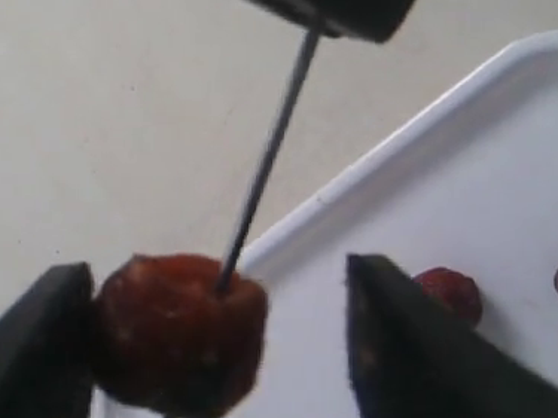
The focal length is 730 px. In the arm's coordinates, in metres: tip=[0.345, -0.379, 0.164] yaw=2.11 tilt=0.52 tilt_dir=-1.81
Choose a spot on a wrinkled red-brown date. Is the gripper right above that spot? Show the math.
Wrinkled red-brown date: pixel (176, 353)
Going straight down, the gripper lands at: (215, 313)
Gap right in the image ≈ -0.002 m
Gap up in the image ≈ -0.003 m
Image right, in the arm's axes = (cos(yaw), sin(yaw)) = (cos(2.11), sin(2.11)) = (-0.513, 0.858)
Image up, in the arm's axes = (-sin(yaw), cos(yaw)) = (-0.858, -0.513)
Move = gap right × image right + gap up × image up = -0.002 × (-0.513, 0.858) + (-0.003) × (-0.858, -0.513) = (0.004, 0.000) m
Goal = tip + move = (0.345, -0.379) + (0.004, 0.000) = (0.349, -0.379) m
Length of the move = √(0.004² + 0.000²) = 0.004 m
Lined up (within 0.02 m)? 0.004 < 0.02, so yes
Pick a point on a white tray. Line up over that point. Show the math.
White tray: pixel (551, 152)
Going straight down, the gripper lands at: (215, 313)
Gap right in the image ≈ 0.058 m
Gap up in the image ≈ 0.020 m
Image right, in the arm's axes = (cos(yaw), sin(yaw)) = (cos(2.11), sin(2.11)) = (-0.513, 0.858)
Image up, in the arm's axes = (-sin(yaw), cos(yaw)) = (-0.858, -0.513)
Move = gap right × image right + gap up × image up = 0.058 × (-0.513, 0.858) + 0.020 × (-0.858, -0.513) = (-0.047, 0.040) m
Goal = tip + move = (0.345, -0.379) + (-0.047, 0.040) = (0.298, -0.339) m
Length of the move = √((-0.047)² + 0.040²) = 0.062 m
Lined up already (within 0.02 m)? 0.062 ≥ 0.02, so no
